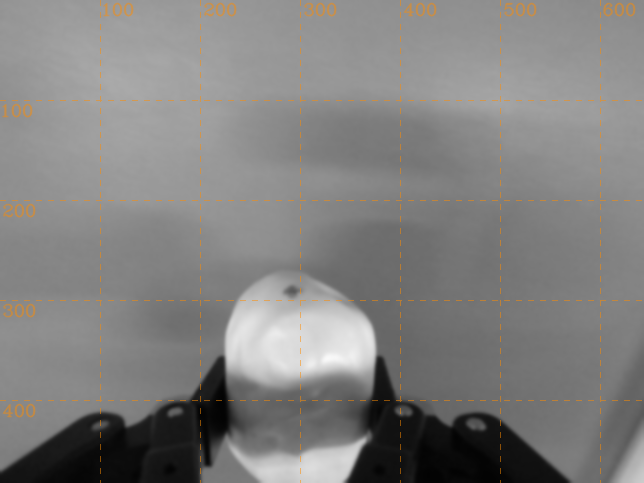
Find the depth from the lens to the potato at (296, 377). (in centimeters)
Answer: 11.8 cm
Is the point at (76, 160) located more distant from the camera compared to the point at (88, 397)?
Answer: no
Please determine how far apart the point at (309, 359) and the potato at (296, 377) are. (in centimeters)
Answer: 0.7 cm
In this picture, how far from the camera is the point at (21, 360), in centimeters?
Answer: 24.4 cm
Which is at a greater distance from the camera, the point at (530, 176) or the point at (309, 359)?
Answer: the point at (530, 176)
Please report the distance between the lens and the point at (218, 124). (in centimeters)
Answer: 21.3 cm
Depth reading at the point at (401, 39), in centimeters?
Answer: 20.8 cm
